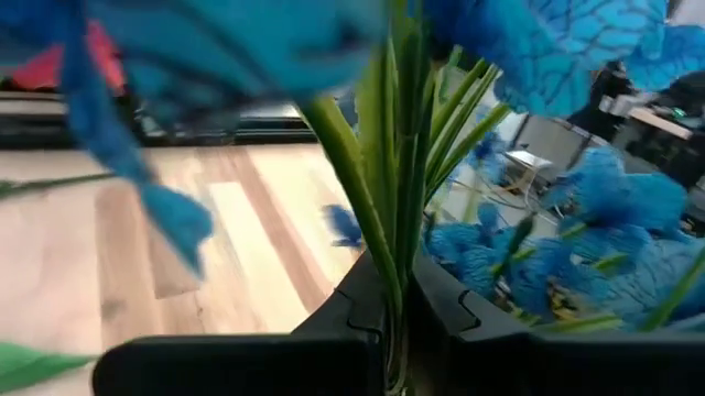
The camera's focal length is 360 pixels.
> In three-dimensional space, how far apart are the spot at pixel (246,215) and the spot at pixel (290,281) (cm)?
about 12.8 centimetres
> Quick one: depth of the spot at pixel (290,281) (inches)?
about 16.1 inches
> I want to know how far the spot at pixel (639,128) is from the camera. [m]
about 2.370 metres
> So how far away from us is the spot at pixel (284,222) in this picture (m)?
about 0.493 metres
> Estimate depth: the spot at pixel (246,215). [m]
about 0.484 metres
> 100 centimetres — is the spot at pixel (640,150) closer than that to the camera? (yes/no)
no
